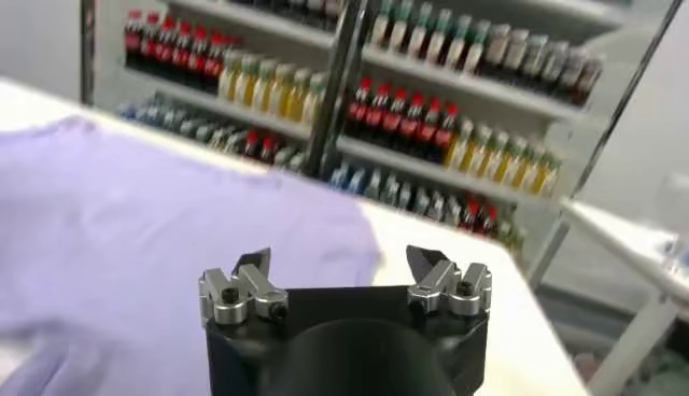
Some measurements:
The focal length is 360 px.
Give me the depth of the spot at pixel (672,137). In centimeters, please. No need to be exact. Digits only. 179
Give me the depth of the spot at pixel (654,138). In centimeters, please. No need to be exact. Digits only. 180
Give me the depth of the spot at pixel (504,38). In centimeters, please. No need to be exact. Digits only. 102
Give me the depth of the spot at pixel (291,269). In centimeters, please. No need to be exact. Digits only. 32
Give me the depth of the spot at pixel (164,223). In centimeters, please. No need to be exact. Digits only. 32
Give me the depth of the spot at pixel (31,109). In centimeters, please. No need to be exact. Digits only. 44
